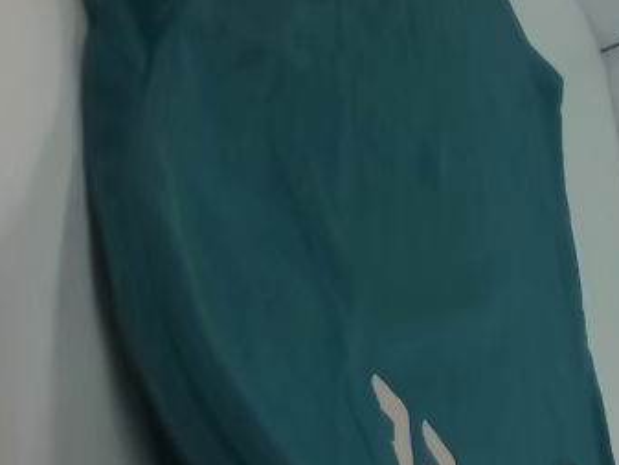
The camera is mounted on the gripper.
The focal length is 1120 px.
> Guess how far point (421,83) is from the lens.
Point (421,83) appears at a camera distance of 0.551 metres.
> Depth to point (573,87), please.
The camera is separated from point (573,87) by 1.035 metres.
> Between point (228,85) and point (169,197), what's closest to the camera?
Looking at point (228,85) and point (169,197), what sits nearer the lens is point (169,197).
